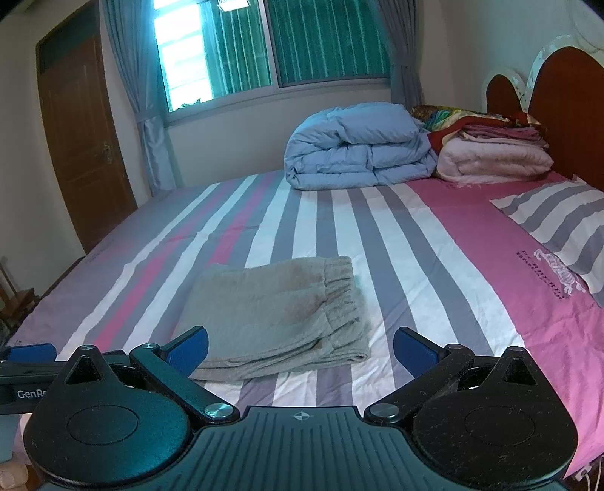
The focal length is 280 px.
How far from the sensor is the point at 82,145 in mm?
1533

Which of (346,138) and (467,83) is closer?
(346,138)

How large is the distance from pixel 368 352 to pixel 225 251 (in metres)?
0.445

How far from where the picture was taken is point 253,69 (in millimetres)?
1503

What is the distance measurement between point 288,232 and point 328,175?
13.48 inches

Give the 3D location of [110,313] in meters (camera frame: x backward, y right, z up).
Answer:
(-0.513, -0.436, -0.118)

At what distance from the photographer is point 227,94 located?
1.588 meters

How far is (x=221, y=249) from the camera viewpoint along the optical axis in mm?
684

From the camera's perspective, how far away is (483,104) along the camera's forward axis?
114.1 cm

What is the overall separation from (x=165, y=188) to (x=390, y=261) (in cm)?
164.3

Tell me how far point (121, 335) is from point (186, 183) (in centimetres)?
158.5

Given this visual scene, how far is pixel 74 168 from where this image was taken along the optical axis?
1.630 metres

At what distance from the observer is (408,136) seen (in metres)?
0.824

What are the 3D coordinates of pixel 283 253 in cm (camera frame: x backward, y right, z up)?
(-61.6, -4.5, 1.7)

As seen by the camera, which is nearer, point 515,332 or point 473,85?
point 515,332

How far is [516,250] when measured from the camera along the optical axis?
48.8 cm
